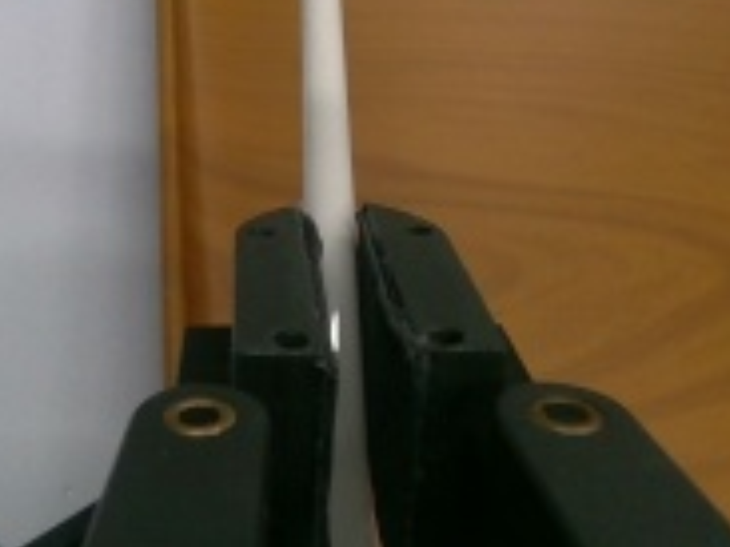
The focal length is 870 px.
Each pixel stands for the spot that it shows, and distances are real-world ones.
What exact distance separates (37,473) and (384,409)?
58 mm

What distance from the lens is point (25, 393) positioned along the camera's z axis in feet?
0.403

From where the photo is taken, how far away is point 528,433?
0.237 feet

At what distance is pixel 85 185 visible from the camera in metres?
0.148

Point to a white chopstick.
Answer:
(321, 53)

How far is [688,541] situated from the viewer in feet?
0.200

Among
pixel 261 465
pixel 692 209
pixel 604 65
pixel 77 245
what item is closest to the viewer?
pixel 261 465

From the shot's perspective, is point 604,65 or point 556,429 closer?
point 556,429

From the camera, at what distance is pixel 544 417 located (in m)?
0.075

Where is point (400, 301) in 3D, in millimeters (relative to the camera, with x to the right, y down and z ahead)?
(3, 3, 87)

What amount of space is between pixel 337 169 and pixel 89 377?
0.160ft

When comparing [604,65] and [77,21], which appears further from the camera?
[604,65]

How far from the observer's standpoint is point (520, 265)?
167mm

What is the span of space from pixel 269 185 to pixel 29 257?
0.045m

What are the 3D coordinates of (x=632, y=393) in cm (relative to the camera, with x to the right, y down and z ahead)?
(4.5, 2.0, 15.8)

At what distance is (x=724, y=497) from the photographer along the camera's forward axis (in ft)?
0.498

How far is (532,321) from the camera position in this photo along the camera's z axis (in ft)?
0.525

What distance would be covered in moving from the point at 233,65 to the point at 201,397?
115 millimetres
